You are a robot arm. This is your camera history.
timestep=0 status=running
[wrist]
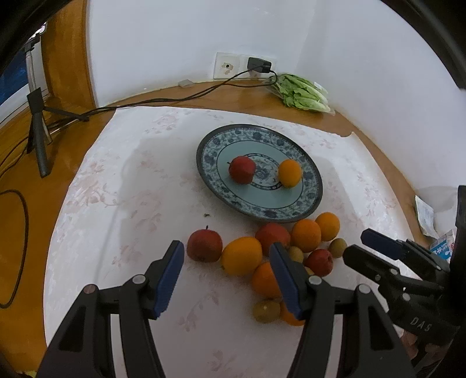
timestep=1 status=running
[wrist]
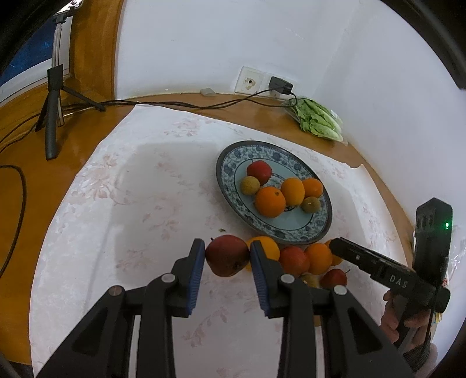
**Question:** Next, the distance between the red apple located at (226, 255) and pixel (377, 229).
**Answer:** 34.8 cm

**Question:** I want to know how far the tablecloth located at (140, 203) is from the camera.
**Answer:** 17.0 cm

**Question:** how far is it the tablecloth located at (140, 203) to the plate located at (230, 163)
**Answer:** 12.4 cm

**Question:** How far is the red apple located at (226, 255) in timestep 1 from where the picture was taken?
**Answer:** 11.3 cm

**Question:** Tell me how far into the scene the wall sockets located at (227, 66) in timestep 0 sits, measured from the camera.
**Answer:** 42.1 cm

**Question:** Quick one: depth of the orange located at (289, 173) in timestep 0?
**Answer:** 20.8 cm

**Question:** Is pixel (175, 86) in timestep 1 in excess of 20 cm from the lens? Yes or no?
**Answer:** yes

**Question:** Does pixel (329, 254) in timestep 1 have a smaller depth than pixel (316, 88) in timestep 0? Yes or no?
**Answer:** yes

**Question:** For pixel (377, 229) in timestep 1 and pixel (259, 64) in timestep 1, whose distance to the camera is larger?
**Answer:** pixel (259, 64) in timestep 1

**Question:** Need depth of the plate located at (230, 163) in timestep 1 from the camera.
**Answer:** 23.2 cm

